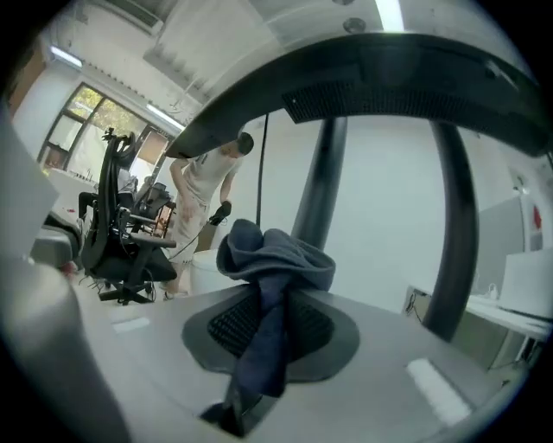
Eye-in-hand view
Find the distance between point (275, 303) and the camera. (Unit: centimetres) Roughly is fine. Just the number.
9
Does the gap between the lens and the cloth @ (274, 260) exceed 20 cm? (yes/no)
No
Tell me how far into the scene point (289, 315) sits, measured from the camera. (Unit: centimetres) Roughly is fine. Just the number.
9
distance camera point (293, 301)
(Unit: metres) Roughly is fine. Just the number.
0.08
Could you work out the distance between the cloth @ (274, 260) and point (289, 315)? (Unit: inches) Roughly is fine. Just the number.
2
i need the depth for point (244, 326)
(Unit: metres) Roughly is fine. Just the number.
0.07
